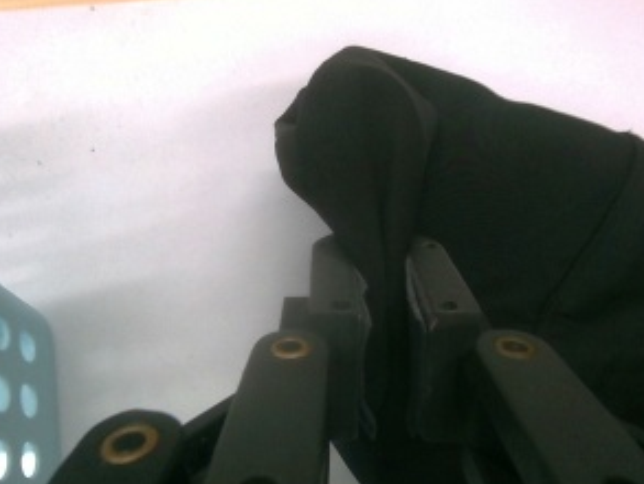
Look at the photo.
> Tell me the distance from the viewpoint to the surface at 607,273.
0.167 meters
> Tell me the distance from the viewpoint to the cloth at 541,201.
0.174 meters
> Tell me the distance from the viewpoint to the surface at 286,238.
0.181 meters
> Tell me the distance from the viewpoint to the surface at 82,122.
0.192 meters
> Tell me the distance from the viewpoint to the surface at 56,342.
0.158 meters
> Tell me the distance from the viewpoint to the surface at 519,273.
0.169 meters
